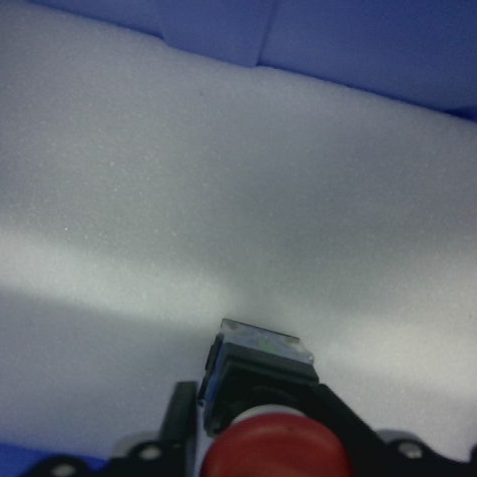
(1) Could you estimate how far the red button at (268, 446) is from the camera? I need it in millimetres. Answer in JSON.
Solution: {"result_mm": 115}
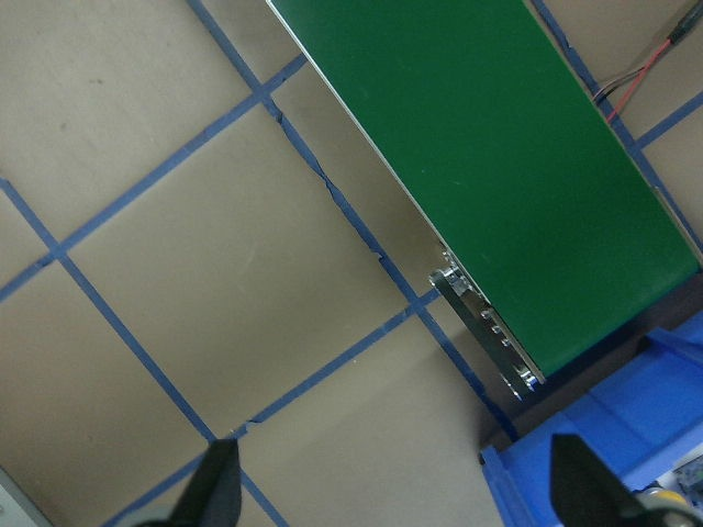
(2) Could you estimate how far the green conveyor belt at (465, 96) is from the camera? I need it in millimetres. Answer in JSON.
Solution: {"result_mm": 383}
